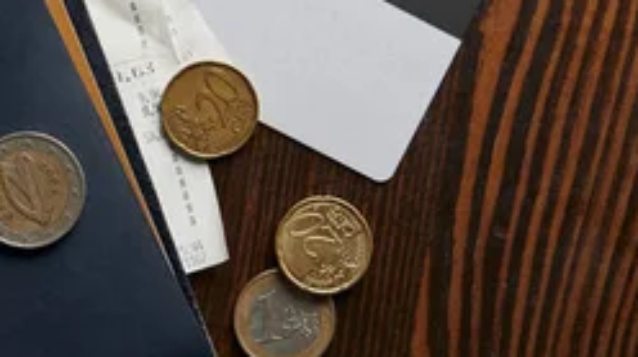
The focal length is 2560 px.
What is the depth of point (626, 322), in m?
0.584
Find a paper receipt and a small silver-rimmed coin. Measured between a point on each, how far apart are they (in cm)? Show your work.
Paper receipt: at (150, 60), depth ≈ 58.3 cm
Small silver-rimmed coin: at (27, 191), depth ≈ 55.8 cm
Offset in the image plane ≈ 4.1 cm
Depth offset = 58.3 − 55.8 = 2.5 cm
Total distance = √(offset in the image plane² + depth offset²) = √(4.1² + 2.5²) = 4.8 cm
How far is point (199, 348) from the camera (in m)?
0.567
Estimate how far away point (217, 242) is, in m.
0.578
